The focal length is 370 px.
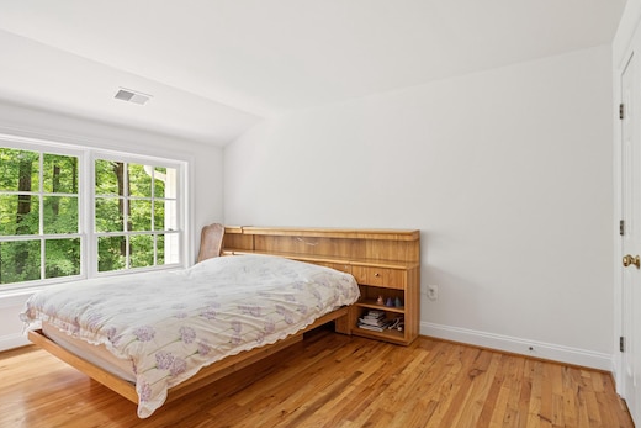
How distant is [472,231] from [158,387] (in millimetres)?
2655

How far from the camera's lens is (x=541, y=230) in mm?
2969

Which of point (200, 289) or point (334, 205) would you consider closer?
point (200, 289)

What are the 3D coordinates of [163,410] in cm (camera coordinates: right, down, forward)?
(-92, 114, 212)

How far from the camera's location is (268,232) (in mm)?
4189

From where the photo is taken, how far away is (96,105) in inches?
131

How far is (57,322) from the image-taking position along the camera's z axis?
2.26 metres

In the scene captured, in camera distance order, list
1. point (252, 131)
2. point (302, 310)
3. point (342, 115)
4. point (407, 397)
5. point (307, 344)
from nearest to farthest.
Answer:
1. point (407, 397)
2. point (302, 310)
3. point (307, 344)
4. point (342, 115)
5. point (252, 131)

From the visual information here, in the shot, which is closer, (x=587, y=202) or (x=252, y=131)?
(x=587, y=202)

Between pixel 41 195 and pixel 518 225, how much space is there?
4.20 m

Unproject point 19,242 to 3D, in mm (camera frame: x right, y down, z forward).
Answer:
(-2713, 255, 3204)

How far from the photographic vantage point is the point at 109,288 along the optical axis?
8.37 ft

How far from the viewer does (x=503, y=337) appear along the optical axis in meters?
3.12

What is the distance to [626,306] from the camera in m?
2.24

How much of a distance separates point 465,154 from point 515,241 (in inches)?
32.5

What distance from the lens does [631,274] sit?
2073 millimetres

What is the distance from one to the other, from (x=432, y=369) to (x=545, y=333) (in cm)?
97

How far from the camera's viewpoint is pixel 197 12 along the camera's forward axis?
2302 mm

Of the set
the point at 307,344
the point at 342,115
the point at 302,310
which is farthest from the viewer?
the point at 342,115

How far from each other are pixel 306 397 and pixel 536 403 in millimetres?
1377

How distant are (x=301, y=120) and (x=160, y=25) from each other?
205cm

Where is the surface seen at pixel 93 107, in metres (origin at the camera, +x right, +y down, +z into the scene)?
(-2.13, -0.99, 3.36)
